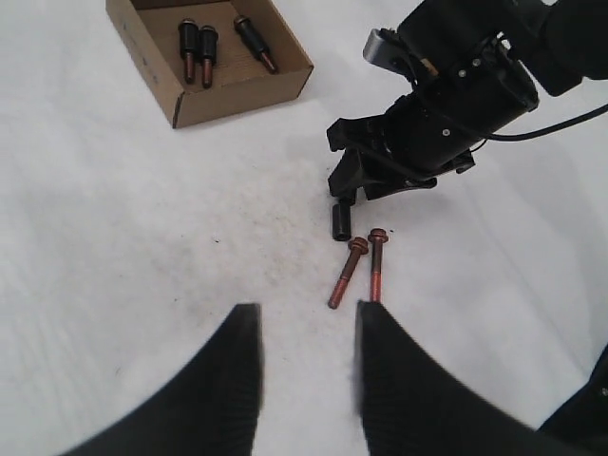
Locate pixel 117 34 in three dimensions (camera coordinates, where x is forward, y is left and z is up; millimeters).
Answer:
(473, 187, 173)

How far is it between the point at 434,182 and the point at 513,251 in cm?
18.2

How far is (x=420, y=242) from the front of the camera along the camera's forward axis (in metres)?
0.488

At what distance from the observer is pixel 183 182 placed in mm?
421

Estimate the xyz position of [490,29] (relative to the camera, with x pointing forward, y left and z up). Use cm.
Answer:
(28.5, -11.2, 10.7)

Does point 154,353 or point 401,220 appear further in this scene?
point 401,220

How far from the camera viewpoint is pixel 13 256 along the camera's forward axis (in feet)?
1.123

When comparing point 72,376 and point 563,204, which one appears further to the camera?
point 563,204

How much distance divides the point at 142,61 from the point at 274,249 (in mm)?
216

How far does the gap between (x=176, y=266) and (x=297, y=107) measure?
22.9 centimetres

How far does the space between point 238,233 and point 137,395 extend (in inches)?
5.94

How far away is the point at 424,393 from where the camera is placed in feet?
0.250

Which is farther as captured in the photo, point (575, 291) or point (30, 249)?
point (575, 291)

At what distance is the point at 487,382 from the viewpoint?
436mm

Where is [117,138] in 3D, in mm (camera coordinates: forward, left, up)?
(418, 166, 62)

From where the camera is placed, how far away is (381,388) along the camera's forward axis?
0.091 metres

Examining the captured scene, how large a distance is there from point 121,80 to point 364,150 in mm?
248

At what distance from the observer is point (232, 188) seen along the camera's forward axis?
1.432 feet

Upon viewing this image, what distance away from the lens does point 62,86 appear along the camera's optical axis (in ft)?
1.388

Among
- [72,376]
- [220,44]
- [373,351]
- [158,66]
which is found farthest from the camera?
[220,44]

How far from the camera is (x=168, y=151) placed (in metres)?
0.431

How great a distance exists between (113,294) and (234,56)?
286 mm

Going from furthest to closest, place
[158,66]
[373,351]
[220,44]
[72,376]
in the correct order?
[220,44], [158,66], [72,376], [373,351]
